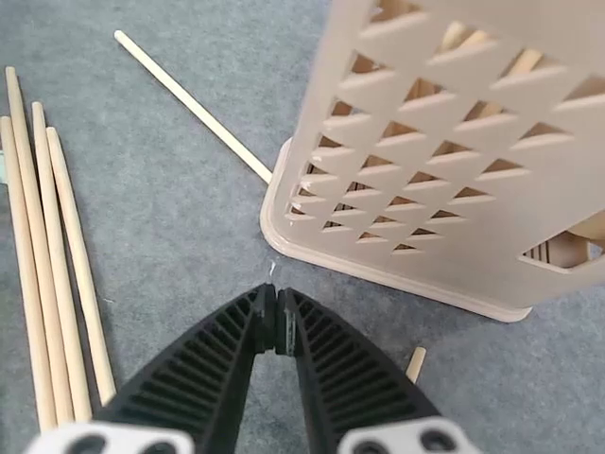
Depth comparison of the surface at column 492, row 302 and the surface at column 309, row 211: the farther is the surface at column 492, row 302.
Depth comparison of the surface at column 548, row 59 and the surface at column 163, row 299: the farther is the surface at column 163, row 299.
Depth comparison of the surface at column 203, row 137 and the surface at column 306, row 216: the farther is the surface at column 203, row 137.
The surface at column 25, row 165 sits 200 mm from the camera.
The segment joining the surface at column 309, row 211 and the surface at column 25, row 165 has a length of 138 mm.
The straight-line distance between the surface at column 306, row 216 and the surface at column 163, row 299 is 75 mm.
